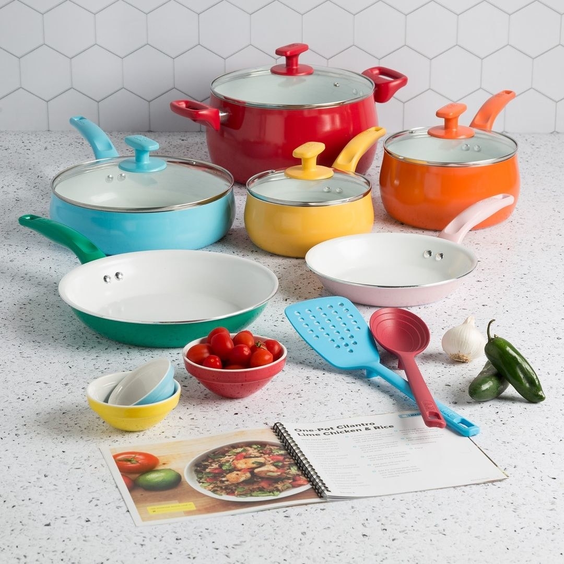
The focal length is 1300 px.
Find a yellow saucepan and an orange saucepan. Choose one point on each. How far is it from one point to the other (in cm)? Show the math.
Yellow saucepan: pixel (310, 199), depth ~ 166.3 cm
Orange saucepan: pixel (449, 168), depth ~ 168.5 cm
Difference in the image plane ~ 18.5 cm
Depth difference = 168.5 - 166.3 = 2.2 cm
Distance = sqrt(difference in the image plane**2 + depth difference**2) = sqrt(18.5**2 + 2.2**2) = 18.6 cm
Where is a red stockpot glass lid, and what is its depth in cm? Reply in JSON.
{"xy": [293, 84], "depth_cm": 191.7}
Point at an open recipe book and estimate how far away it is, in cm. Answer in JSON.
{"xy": [293, 465], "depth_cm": 124.2}
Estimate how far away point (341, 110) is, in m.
1.804
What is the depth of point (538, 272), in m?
1.627
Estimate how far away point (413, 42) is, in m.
2.132
